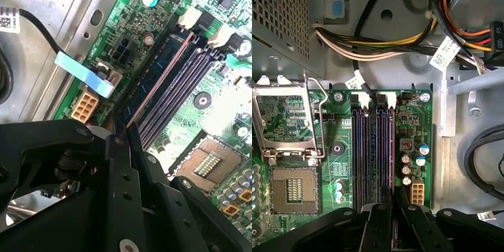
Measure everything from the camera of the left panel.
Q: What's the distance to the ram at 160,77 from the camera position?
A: The depth is 13 cm.
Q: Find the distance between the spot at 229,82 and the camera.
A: Somewhere near 17 cm.
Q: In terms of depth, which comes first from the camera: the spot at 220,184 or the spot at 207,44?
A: The spot at 207,44, it seems.
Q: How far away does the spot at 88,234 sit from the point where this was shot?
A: Approximately 7 cm.
